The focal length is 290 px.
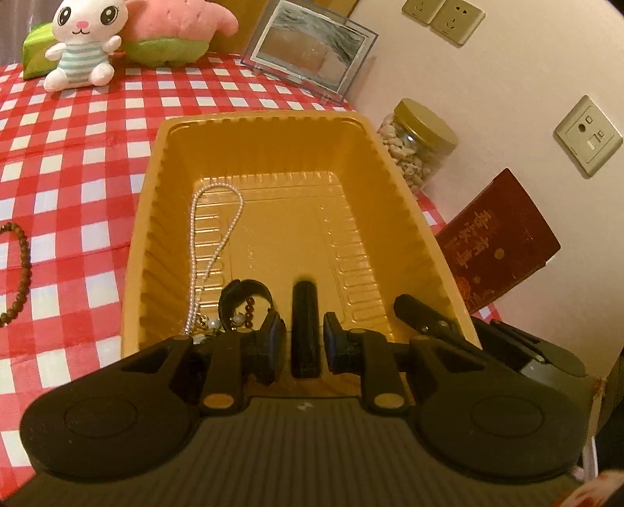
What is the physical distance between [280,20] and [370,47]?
181 mm

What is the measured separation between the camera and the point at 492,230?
259mm

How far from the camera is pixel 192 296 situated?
0.208 m

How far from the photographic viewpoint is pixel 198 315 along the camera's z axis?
0.663 feet

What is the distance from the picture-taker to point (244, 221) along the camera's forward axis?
0.852 feet

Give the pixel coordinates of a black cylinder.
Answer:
[306, 296]

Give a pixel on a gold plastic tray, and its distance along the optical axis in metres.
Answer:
[273,121], 0.260 metres

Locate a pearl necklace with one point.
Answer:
(217, 230)

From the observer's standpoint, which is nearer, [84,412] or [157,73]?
[84,412]

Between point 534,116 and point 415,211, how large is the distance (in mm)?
303

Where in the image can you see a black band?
[242,289]

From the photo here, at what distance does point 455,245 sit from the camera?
30.3 cm

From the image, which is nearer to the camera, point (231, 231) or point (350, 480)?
point (350, 480)

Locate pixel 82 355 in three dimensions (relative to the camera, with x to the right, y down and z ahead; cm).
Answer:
(-15.8, 7.7, 15.1)

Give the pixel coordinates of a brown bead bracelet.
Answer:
(26, 273)

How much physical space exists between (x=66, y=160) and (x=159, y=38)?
0.247 m

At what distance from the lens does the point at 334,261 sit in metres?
0.252

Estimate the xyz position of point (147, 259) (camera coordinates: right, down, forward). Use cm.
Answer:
(-9.6, 0.7, 16.0)

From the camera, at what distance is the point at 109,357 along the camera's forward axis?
0.161 m

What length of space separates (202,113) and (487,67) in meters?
0.441

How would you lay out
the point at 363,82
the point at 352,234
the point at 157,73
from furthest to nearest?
the point at 363,82
the point at 157,73
the point at 352,234

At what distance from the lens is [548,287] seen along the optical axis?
0.307m
